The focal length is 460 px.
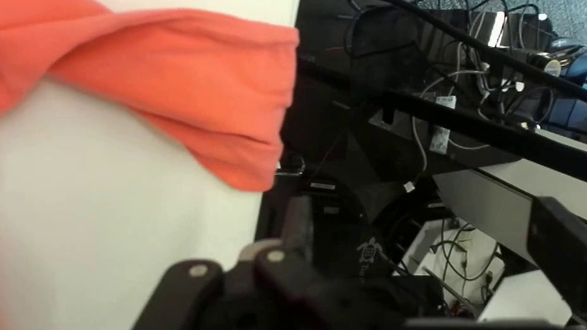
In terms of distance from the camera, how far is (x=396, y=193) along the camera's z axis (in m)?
1.058

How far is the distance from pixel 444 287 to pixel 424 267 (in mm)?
65

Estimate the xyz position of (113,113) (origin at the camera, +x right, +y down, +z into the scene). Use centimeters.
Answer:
(-8.5, -2.5, 22.9)

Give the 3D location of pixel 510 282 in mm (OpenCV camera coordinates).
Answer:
(452, 246, 936)

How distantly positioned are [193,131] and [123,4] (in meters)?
0.067

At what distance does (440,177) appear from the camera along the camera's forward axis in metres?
0.990

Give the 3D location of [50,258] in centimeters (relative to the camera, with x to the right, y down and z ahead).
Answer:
(-11.9, 4.6, 24.0)

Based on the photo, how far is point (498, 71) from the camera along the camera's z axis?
2.243 feet

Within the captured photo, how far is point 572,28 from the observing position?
1.223 meters

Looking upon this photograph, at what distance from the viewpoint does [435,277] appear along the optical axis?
999 millimetres

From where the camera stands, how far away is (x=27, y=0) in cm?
19.3

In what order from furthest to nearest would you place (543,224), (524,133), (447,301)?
(447,301)
(524,133)
(543,224)

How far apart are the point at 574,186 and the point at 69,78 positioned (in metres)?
0.678

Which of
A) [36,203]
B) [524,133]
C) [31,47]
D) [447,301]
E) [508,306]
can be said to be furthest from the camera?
[447,301]

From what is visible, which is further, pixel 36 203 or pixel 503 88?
pixel 503 88

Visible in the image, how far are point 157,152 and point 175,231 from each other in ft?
0.152

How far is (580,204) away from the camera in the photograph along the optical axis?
2.112ft

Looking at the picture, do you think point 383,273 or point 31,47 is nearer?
point 31,47

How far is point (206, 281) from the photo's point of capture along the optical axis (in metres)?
0.109

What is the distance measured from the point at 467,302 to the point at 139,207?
924mm

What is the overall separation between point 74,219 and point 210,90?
0.300ft

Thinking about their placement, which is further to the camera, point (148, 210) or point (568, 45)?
point (568, 45)

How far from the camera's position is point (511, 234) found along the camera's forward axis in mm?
841
